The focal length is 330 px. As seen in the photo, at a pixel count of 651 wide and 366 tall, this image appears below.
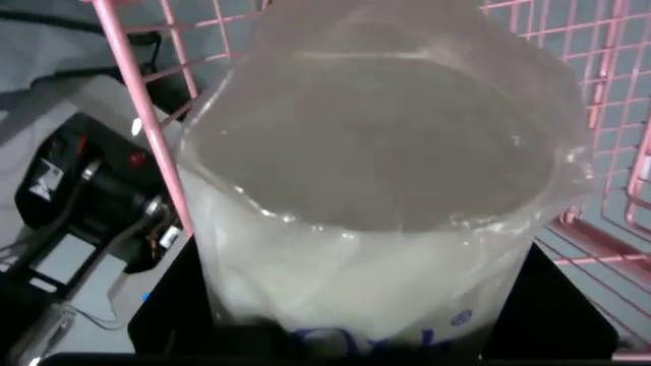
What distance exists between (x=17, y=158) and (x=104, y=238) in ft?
0.735

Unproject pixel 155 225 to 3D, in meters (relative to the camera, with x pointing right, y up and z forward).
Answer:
(-0.417, -0.104, 0.826)

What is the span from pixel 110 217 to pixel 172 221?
0.131 meters

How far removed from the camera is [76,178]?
28.37 inches

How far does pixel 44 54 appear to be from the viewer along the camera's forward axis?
0.759 metres

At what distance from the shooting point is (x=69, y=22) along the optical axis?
72.5 centimetres

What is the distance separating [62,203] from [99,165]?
13.2 cm

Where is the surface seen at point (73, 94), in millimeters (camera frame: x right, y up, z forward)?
(-455, 163, 605)

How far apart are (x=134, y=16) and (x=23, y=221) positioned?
51.2cm

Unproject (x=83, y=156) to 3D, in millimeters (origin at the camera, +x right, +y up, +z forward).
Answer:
(-503, 57, 699)

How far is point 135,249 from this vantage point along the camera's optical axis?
885mm

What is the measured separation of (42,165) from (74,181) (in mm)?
73

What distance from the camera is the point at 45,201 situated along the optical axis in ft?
2.471

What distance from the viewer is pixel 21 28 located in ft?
2.406

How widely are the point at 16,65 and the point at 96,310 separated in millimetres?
769

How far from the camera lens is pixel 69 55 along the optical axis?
2.484 feet

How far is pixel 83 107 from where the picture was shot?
623 mm

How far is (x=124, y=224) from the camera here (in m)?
0.772
